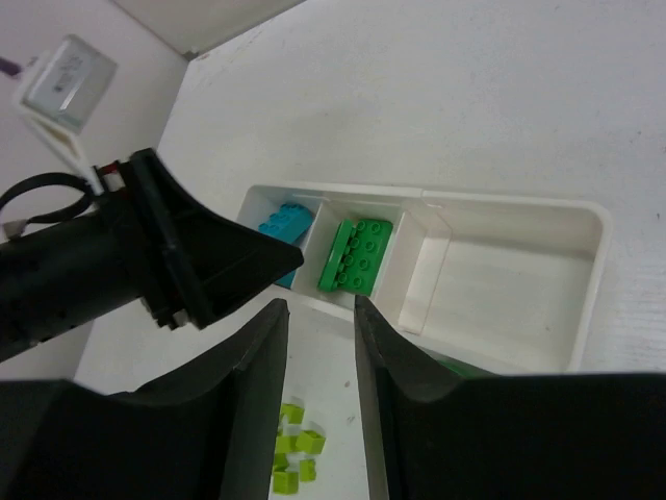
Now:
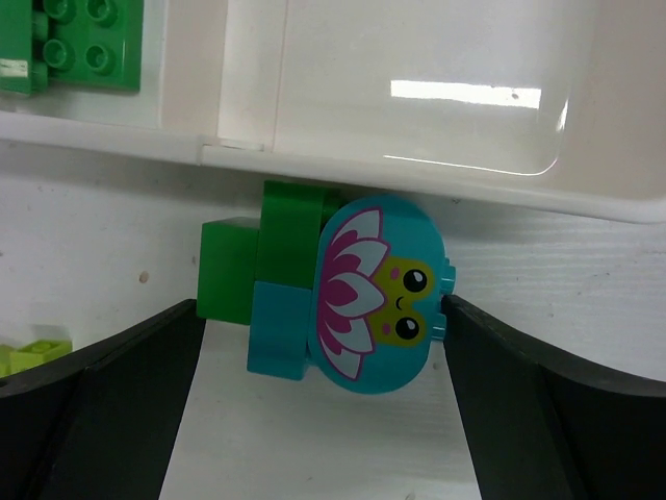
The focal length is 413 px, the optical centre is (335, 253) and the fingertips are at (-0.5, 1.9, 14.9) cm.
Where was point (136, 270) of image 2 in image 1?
[345, 379]
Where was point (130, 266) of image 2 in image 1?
[343, 376]
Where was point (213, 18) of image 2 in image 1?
[405, 273]
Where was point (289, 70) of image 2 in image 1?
[436, 298]
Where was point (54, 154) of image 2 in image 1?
[328, 317]
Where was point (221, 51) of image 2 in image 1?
[406, 285]
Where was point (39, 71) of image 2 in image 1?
[334, 284]
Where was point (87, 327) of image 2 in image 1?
[315, 404]
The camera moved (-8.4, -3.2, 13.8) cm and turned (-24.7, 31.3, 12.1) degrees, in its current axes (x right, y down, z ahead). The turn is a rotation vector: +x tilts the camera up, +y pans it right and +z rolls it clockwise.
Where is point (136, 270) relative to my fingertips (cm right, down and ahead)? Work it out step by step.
Match in image 1: (345, 379)
Lens distortion: small
Without the rotation = (345, 379) rotated by (24.7, -31.3, -12.1) degrees = (110, 219)
Shift in y = 219 - 270 = -51 px
Pixels from centre = 219 - 253 = -34 px
Depth = (focal length * move down - pixels from centre * move ahead) / shift = (413 * (-3.2) - (-34) * 13.8) / (-51) = (-1321.6 - (-469.2)) / (-51) = -852.4 / (-51) = 16.7 cm
Right of the camera = (x - centre x) * depth / focal length = (136 - 335) * 16.7 / 413 = -8.0 cm
Down from the camera = (y - centre y) * depth / focal length = (270 - 253) * 16.7 / 413 = 0.7 cm
From the fingertips = (right, down, depth) - fingertips = (-8.0, 0.7, 16.7) - (-0.5, 1.9, 14.9) = (-7.5, -1.2, 1.8) cm
If I closed now, would that point be between the fingertips? no
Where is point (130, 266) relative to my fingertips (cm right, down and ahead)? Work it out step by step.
Match in image 1: (343, 376)
Lens distortion: small
Without the rotation = (343, 376) rotated by (24.7, -31.3, -12.1) degrees = (107, 217)
Shift in y = 217 - 266 = -49 px
Pixels from centre = 217 - 253 = -36 px
Depth = (focal length * move down - pixels from centre * move ahead) / shift = (413 * (-3.2) - (-36) * 13.8) / (-49) = (-1321.6 - (-496.8)) / (-49) = -824.8 / (-49) = 16.8 cm
Right of the camera = (x - centre x) * depth / focal length = (130 - 335) * 16.8 / 413 = -8.3 cm
Down from the camera = (y - centre y) * depth / focal length = (266 - 253) * 16.8 / 413 = 0.5 cm
From the fingertips = (right, down, depth) - fingertips = (-8.3, 0.5, 16.8) - (-0.5, 1.9, 14.9) = (-7.8, -1.4, 1.9) cm
If I closed now, would that point be between the fingertips? no
